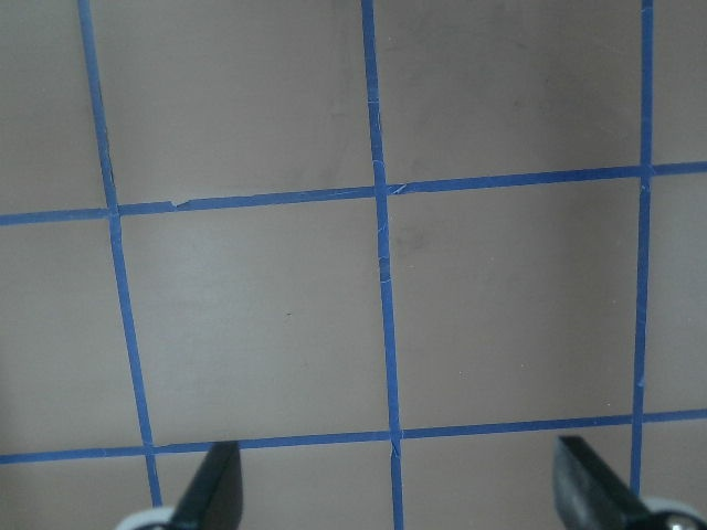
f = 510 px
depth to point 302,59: 44 cm
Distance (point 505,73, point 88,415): 50 cm
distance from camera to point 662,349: 48 cm
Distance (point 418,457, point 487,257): 21 cm
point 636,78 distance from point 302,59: 29 cm
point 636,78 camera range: 44 cm
